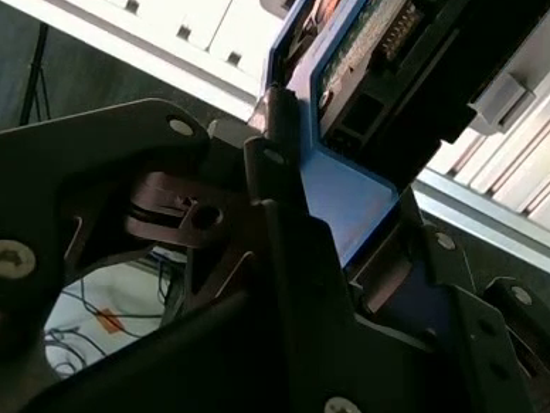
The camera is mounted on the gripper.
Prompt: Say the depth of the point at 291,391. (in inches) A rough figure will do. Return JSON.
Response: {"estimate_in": 3}

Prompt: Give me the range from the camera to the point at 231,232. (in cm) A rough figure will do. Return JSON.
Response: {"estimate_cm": 11}

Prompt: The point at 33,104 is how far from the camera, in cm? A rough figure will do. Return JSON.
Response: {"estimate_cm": 127}

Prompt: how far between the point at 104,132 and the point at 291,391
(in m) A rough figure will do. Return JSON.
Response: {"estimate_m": 0.06}

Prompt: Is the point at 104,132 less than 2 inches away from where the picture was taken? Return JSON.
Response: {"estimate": false}

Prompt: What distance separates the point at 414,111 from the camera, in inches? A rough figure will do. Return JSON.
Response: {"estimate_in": 5}

